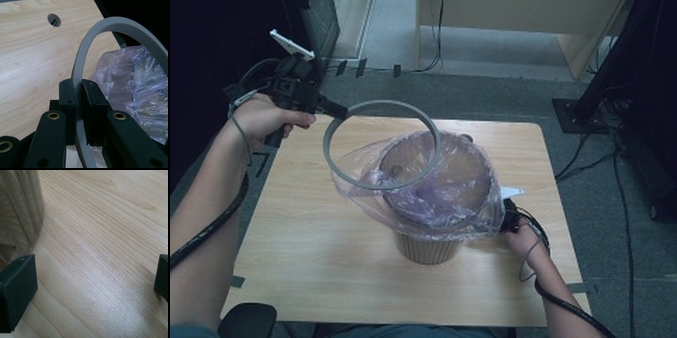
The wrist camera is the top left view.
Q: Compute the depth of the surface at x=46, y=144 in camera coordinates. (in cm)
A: 5 cm
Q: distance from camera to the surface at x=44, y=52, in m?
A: 0.43 m
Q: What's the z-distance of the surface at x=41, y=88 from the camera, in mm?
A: 395 mm
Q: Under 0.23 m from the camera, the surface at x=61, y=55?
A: no
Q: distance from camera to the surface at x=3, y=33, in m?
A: 0.37 m
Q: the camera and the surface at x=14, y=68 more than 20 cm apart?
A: yes
